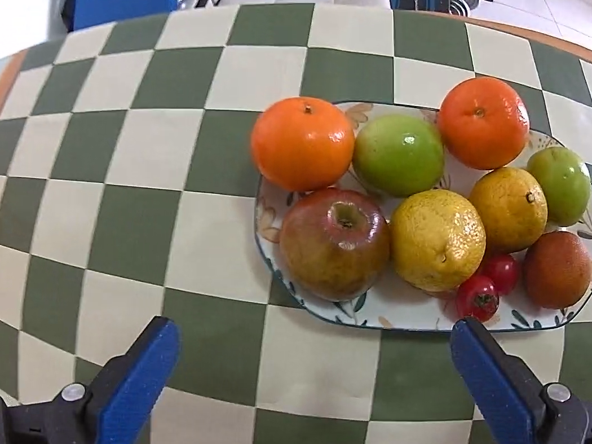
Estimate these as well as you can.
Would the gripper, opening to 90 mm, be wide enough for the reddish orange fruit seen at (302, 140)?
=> yes
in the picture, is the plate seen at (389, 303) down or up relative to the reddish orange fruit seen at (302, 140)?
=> down
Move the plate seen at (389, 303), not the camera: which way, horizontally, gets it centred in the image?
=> left
